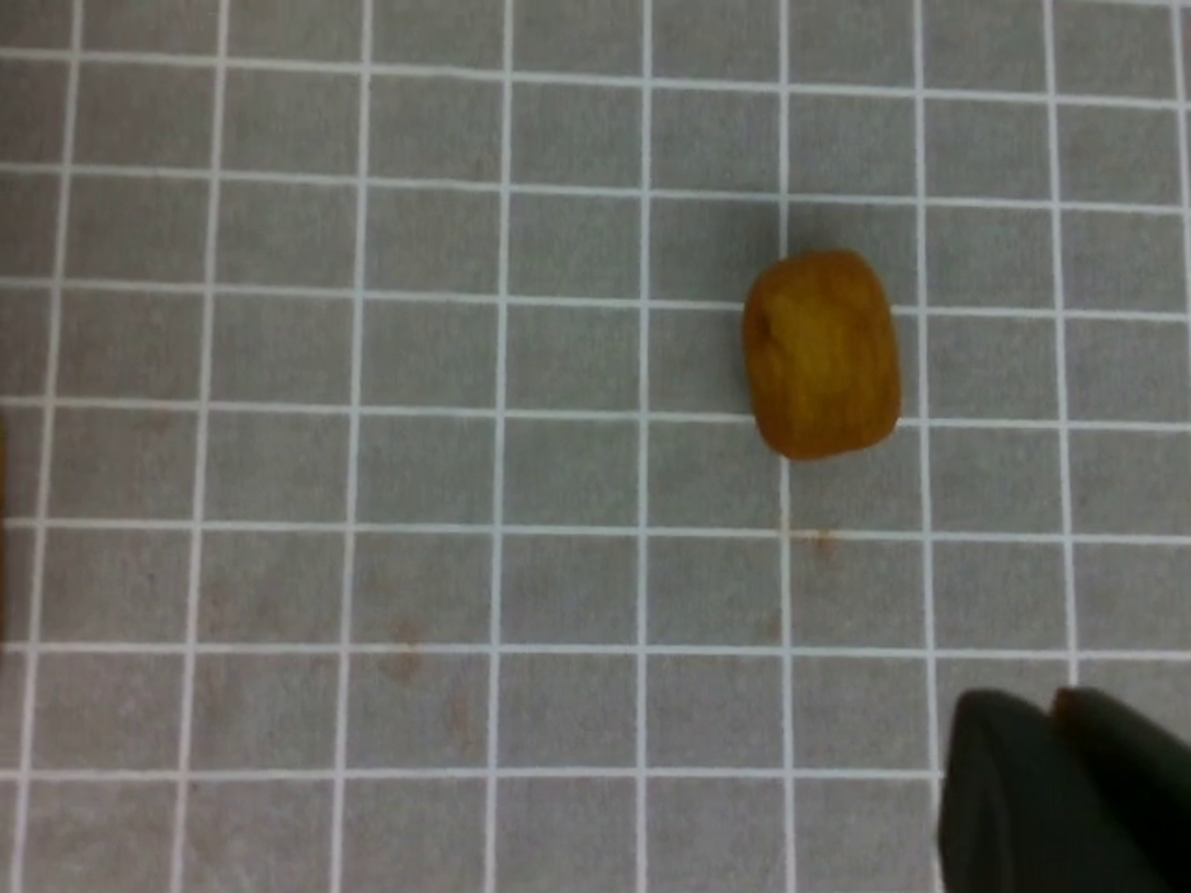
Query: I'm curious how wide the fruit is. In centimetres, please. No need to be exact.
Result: ~5 cm
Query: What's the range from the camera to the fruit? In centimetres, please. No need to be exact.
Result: ~36 cm
